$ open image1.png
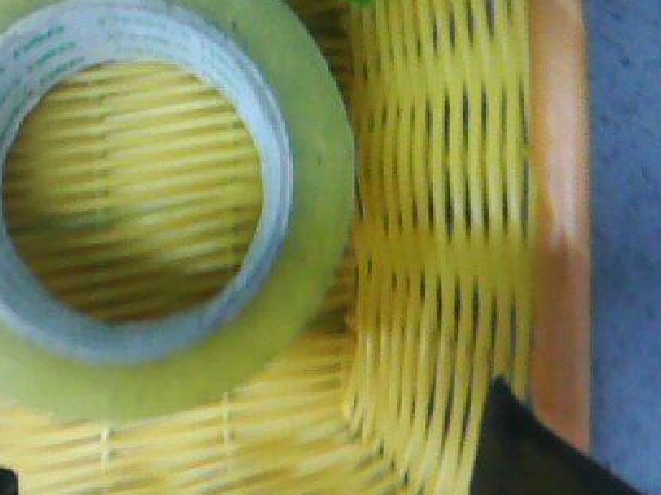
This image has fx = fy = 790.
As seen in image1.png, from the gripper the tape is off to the left.
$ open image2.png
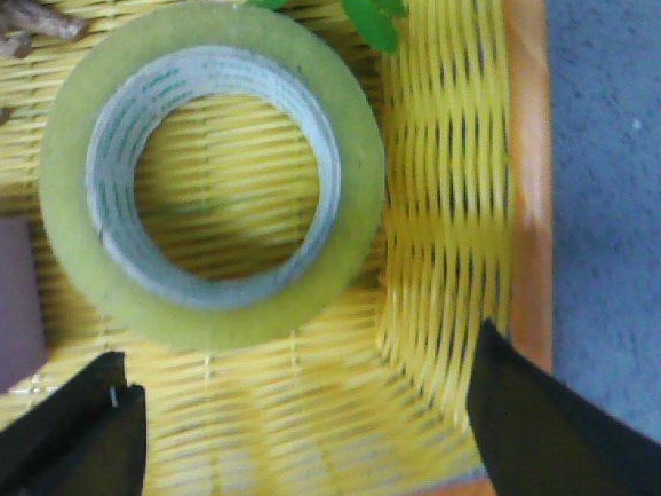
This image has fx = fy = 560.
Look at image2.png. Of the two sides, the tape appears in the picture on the left.
